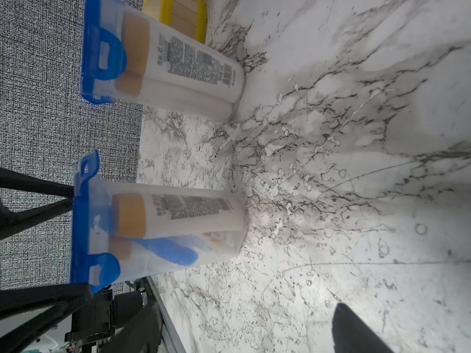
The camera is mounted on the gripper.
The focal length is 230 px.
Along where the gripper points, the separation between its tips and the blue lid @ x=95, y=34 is 12.9 cm.
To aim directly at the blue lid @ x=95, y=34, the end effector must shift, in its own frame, up.
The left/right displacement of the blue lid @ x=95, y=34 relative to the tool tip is 11.2 cm to the left.
